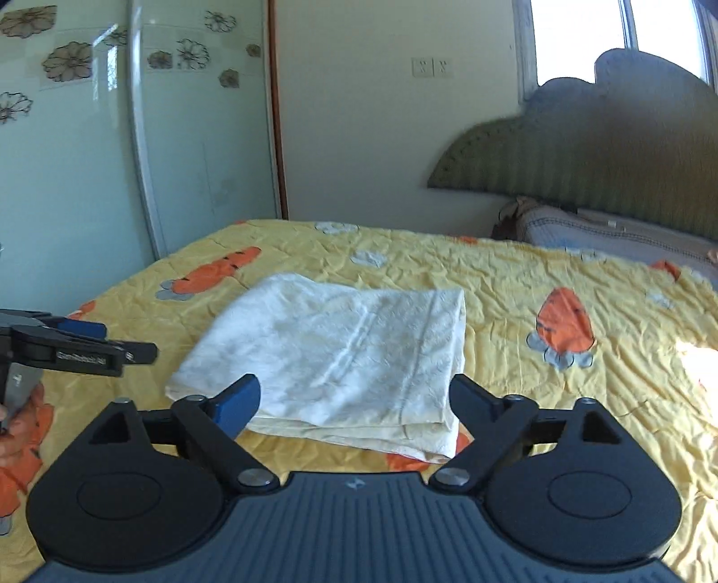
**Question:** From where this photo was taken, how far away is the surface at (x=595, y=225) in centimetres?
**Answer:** 94

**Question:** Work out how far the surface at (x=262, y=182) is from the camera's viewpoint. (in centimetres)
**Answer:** 150

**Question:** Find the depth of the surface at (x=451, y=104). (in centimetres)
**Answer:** 119

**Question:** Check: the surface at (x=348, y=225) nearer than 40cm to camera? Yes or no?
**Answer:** no

